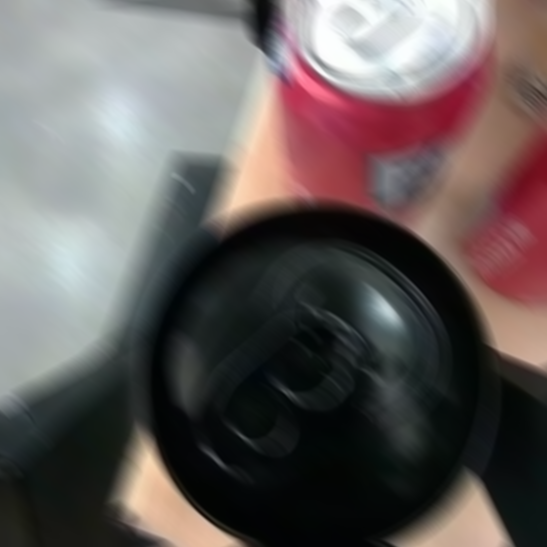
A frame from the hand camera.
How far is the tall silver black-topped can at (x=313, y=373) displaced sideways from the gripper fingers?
right by 0.1 cm
